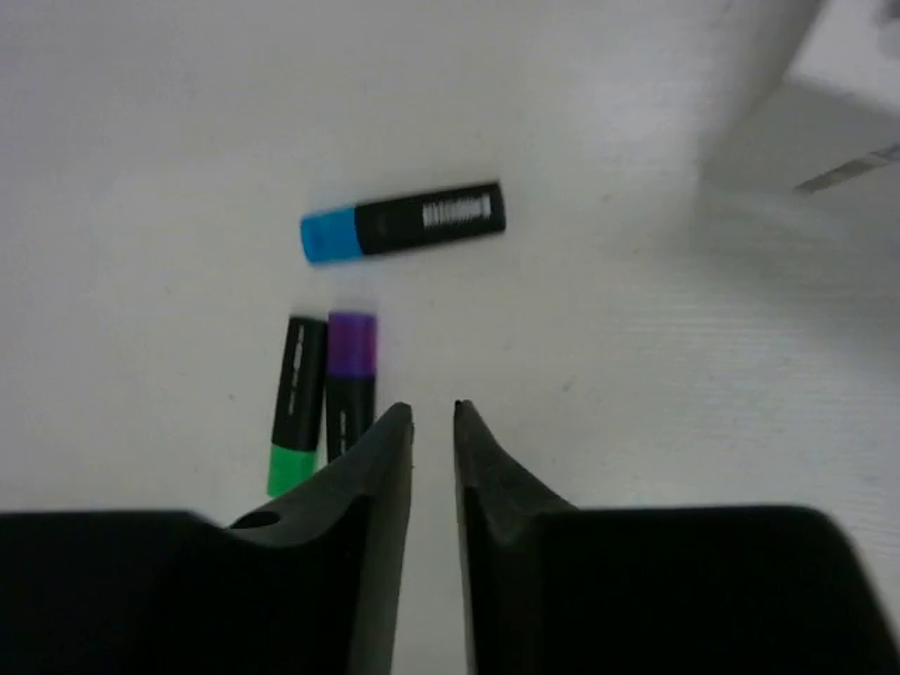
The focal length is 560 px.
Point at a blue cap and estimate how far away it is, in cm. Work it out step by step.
Pixel: (329, 239)
Edge pixels: (325, 211), (334, 261)
Span in pixels = √((334 − 325)² + (261 − 211)²) = 51 px
Real span ≈ 2.5 cm
Distance from the camera = focal length × real span / span in pixels = 560 × 2.5 / 51 = 27.5 cm
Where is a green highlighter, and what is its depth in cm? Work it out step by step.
Pixel: (301, 386)
Edge pixels: (276, 405), (321, 410)
Span in pixels = √((321 − 276)² + (410 − 405)²) = 45 px
Real span ≈ 2.5 cm
Distance from the camera = focal length × real span / span in pixels = 560 × 2.5 / 45 = 31.1 cm
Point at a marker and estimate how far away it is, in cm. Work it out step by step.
Pixel: (373, 228)
Edge pixels: (301, 241), (503, 205)
Span in pixels = √((503 − 301)² + (241 − 205)²) = 205 px
Real span ≈ 10.4 cm
Distance from the camera = focal length × real span / span in pixels = 560 × 10.4 / 205 = 28.4 cm
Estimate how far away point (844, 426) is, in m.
0.234
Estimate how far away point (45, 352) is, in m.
0.365
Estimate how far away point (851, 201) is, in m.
0.188
